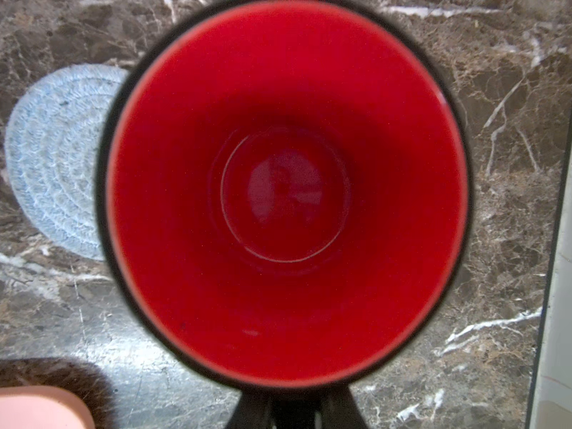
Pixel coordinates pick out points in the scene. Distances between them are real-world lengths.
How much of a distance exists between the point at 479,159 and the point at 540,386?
0.709 ft

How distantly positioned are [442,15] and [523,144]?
0.364 feet

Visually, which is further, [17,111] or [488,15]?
[488,15]

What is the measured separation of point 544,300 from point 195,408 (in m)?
0.296

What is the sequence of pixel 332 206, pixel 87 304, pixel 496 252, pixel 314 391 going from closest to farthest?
pixel 314 391 < pixel 332 206 < pixel 87 304 < pixel 496 252

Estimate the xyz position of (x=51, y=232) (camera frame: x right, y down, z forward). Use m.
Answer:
(-0.141, 0.010, 0.152)

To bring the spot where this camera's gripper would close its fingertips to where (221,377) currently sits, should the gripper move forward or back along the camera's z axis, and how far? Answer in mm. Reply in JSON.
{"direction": "back", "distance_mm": 35}

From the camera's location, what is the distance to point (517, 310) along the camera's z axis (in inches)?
7.70

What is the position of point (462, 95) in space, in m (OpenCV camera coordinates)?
(0.130, -0.082, 0.170)

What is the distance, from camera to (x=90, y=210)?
153 mm

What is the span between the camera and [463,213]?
6.0 cm

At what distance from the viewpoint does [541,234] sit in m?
0.189

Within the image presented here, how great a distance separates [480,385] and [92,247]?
1.033 ft

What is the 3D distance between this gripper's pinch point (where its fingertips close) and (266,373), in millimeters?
35

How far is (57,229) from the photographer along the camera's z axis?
15.2 cm

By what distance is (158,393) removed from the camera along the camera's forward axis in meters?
0.176

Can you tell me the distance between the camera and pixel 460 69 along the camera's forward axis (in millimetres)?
168

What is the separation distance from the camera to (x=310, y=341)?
0.073 metres

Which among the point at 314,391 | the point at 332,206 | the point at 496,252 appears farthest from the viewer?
the point at 496,252

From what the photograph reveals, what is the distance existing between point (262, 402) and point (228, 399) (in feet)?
0.491

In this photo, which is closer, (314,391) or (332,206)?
(314,391)

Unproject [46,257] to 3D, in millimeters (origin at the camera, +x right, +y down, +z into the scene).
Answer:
(-151, 25, 159)

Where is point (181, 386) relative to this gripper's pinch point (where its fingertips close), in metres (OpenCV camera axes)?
(-0.078, 0.066, 0.082)

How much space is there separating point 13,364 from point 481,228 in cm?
34.2

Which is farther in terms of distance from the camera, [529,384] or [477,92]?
[529,384]

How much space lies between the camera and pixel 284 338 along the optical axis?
0.076m

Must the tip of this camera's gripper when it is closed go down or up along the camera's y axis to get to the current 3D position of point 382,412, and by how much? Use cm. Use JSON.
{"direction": "down", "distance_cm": 10.2}
